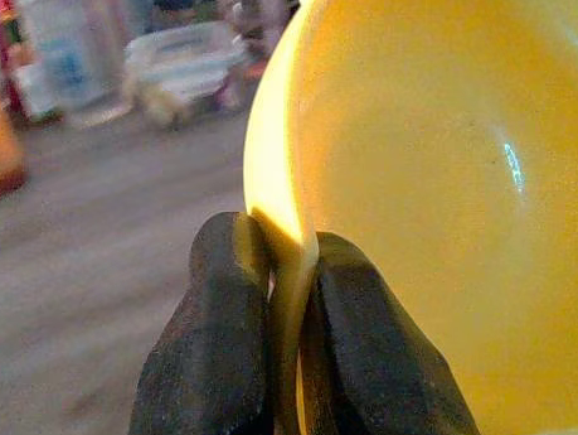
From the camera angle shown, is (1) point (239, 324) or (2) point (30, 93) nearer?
(1) point (239, 324)

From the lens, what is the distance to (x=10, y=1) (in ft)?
1.518

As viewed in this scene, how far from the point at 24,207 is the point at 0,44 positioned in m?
0.214

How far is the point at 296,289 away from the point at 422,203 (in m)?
0.086

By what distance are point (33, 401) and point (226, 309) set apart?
0.677 feet

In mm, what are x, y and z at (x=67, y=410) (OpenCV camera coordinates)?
(-98, 86, 220)

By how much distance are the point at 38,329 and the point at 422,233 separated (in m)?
0.213

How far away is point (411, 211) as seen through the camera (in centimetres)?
15.3

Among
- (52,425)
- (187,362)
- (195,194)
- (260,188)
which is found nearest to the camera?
(187,362)

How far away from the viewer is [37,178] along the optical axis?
415 mm

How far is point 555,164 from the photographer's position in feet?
0.517

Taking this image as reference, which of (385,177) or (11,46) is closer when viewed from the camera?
(385,177)

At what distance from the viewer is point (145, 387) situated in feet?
0.204

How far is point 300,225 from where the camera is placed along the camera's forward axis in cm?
7.9

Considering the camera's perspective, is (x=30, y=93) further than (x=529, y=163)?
Yes

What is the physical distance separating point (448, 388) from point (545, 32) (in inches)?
5.04

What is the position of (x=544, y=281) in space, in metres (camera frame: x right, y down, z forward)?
(0.073, 0.018, 0.154)

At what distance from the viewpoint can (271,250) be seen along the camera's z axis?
0.283 ft

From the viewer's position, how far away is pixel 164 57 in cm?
46.3

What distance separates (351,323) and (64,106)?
0.517 m

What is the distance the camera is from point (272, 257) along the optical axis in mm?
86

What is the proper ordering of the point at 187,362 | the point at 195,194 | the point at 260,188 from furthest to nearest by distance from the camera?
the point at 195,194 → the point at 260,188 → the point at 187,362

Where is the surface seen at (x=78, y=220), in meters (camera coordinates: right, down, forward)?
(-0.150, 0.002, 0.353)
